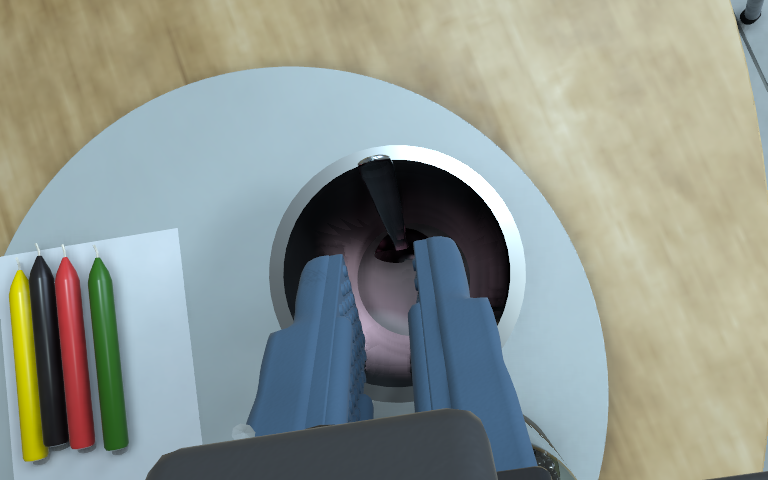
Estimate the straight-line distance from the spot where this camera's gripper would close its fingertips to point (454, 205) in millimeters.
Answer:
83

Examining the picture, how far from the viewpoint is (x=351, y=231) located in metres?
0.263

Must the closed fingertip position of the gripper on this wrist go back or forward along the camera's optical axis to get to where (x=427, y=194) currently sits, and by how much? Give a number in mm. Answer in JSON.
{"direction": "forward", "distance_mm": 79}

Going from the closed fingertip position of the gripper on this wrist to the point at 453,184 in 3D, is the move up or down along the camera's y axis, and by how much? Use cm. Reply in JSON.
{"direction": "up", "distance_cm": 3.2}

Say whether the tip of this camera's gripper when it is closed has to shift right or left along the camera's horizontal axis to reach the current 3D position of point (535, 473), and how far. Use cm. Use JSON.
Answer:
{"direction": "right", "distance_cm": 1.9}

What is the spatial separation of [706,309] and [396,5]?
22.6 centimetres

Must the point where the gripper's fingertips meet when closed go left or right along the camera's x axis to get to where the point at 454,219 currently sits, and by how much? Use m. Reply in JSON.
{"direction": "right", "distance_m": 0.029}

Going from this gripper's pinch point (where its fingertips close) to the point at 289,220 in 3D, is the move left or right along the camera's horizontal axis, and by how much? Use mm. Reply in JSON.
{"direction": "left", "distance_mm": 31}

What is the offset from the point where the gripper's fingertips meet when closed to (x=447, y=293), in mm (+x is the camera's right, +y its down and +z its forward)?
(12, -2, -31)

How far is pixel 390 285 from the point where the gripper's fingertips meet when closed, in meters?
0.151

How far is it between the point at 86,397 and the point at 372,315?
155 millimetres

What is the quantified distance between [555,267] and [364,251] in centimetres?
9.7

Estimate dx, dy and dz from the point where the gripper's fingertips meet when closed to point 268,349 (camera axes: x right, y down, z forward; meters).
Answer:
(-0.024, 0.008, -0.036)

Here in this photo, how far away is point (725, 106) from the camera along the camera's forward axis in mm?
312

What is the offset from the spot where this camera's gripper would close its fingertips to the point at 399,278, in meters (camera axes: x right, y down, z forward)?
(0.007, 0.006, 0.151)

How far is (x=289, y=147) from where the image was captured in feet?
1.069

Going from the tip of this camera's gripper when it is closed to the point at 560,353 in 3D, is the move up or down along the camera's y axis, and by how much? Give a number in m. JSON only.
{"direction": "down", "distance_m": 0.043}

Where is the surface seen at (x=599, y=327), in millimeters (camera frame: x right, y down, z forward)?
(107, 43, 303)

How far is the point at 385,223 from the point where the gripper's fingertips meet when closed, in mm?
78

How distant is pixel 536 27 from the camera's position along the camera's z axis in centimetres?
32.5
